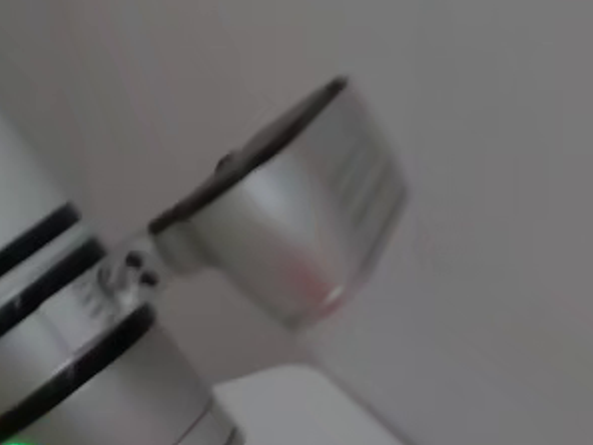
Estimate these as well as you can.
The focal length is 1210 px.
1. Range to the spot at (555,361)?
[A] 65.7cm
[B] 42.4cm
[A] 65.7cm
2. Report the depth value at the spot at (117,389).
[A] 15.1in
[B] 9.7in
[A] 15.1in
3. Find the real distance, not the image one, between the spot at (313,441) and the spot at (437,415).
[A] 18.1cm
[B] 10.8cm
[B] 10.8cm
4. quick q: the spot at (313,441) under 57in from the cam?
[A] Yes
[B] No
[A] Yes
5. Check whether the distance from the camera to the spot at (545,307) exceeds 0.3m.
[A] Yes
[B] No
[A] Yes
